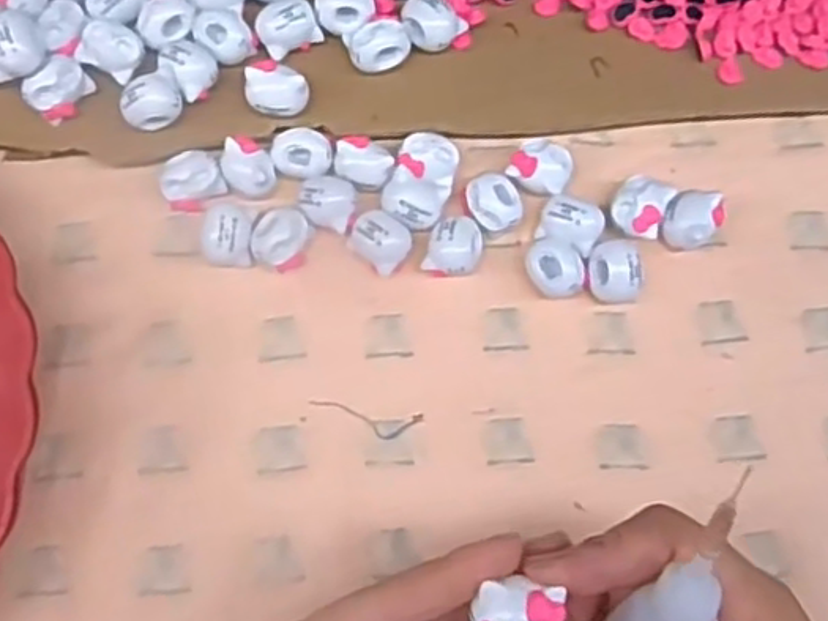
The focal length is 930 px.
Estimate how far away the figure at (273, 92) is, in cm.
37.8
